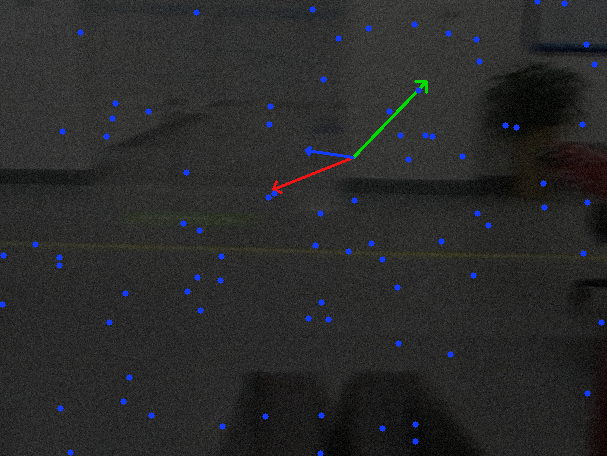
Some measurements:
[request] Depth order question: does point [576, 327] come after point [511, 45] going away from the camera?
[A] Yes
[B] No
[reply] [B]
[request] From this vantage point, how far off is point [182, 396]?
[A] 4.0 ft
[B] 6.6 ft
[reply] [B]
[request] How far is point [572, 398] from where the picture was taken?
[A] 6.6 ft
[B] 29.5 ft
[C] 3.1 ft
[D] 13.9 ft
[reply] [A]
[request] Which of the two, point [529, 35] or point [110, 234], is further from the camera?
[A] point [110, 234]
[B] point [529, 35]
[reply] [B]
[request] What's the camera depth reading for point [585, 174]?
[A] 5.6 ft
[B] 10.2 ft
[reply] [A]
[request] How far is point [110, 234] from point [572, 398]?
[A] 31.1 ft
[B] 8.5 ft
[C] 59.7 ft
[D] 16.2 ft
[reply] [B]
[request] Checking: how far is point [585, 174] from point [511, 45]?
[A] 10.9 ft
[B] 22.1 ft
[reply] [A]
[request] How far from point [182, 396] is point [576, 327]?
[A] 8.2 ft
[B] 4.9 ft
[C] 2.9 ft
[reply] [B]
